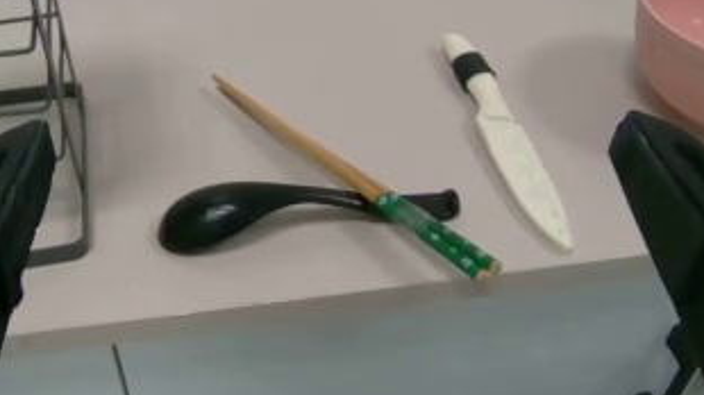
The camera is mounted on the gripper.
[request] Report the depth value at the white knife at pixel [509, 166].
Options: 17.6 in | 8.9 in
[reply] 17.6 in
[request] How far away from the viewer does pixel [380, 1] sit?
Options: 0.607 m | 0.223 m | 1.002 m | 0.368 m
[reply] 0.607 m
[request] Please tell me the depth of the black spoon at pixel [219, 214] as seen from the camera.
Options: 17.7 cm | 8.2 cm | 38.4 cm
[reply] 38.4 cm
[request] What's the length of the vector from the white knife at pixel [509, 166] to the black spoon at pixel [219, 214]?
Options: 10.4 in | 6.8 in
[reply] 6.8 in
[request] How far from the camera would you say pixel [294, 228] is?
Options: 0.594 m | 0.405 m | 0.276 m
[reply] 0.405 m
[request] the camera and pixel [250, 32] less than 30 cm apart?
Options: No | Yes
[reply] No
